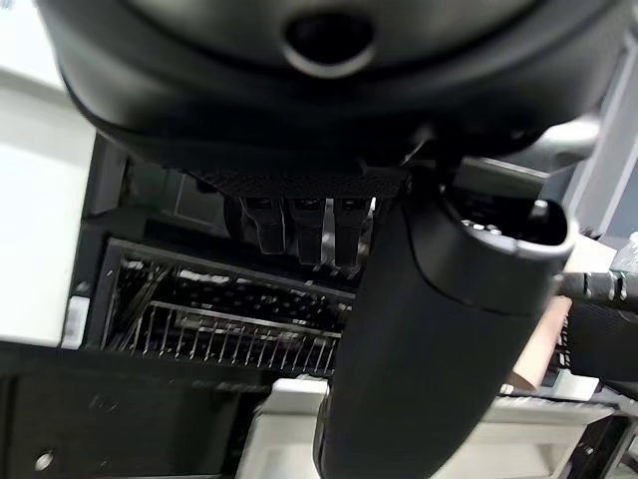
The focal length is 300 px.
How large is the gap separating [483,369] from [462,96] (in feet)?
0.206

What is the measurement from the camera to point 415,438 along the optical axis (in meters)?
0.089

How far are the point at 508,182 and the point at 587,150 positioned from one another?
0.055ft

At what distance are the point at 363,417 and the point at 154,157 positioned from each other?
0.089m

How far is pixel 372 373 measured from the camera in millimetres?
85

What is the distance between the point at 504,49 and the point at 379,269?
5.2cm

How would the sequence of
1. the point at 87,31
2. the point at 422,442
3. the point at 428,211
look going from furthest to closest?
the point at 422,442
the point at 428,211
the point at 87,31

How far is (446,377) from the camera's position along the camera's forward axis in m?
0.078

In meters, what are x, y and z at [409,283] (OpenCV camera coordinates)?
(0.018, 0.008, 0.073)

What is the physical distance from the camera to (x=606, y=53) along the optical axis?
0.156 ft

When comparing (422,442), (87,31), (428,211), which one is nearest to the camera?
(87,31)

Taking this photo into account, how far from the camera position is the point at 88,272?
30.3 cm

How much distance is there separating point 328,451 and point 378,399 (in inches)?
1.47

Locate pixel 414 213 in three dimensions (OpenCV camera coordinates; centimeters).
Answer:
(1.9, -0.9, 7.0)

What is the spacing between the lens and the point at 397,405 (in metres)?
0.086

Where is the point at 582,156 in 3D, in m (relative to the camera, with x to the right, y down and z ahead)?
(0.051, -0.020, 0.062)

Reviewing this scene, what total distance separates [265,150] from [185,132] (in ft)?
0.048

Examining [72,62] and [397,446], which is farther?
[397,446]

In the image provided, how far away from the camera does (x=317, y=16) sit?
43 millimetres

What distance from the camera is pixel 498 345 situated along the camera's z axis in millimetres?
73

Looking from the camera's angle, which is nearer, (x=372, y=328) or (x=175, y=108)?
(x=175, y=108)

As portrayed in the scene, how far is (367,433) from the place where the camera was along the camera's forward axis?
0.094m

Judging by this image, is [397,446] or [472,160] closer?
[472,160]
